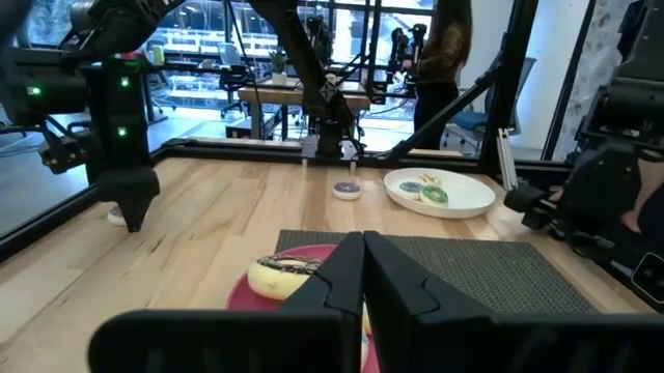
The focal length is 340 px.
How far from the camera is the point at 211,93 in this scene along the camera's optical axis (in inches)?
147.03

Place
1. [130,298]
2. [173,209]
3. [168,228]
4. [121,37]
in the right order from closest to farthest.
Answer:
[130,298], [121,37], [168,228], [173,209]

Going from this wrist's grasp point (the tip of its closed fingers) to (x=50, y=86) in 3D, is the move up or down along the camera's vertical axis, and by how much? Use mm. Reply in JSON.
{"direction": "up", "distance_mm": 124}

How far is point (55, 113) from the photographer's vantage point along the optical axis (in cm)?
34.5

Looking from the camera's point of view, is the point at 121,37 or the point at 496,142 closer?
the point at 121,37

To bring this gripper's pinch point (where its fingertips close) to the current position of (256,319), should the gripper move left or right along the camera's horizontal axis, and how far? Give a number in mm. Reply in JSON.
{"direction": "left", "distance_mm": 18}

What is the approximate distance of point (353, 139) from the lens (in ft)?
2.420

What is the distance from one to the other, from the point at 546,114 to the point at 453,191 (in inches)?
155.08

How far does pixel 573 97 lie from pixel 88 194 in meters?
4.225

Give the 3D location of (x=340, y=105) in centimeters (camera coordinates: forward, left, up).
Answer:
(68.1, -1.3, 17.2)

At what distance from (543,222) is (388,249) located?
506 mm

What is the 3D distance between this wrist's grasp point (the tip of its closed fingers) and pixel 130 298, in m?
0.318

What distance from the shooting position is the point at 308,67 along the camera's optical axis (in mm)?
601

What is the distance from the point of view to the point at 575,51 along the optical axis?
3.411m

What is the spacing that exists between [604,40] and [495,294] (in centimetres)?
393.7

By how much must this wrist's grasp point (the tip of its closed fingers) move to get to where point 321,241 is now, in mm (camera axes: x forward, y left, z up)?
(345, 28, -51)

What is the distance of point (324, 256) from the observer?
15.16 inches

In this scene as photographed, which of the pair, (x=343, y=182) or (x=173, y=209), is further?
(x=343, y=182)

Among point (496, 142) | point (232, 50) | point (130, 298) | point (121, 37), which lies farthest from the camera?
point (232, 50)

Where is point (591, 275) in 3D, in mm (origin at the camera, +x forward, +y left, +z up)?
(419, -324, -107)

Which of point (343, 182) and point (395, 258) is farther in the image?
point (343, 182)

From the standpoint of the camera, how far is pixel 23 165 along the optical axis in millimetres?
2962

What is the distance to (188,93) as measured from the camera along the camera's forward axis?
12.256ft

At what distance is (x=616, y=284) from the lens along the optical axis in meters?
0.403

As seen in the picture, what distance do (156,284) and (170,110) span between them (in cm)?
398.9

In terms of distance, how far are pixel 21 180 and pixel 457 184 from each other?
11.158ft

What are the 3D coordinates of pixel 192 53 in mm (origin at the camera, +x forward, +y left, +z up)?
(3387, 1437, 1389)
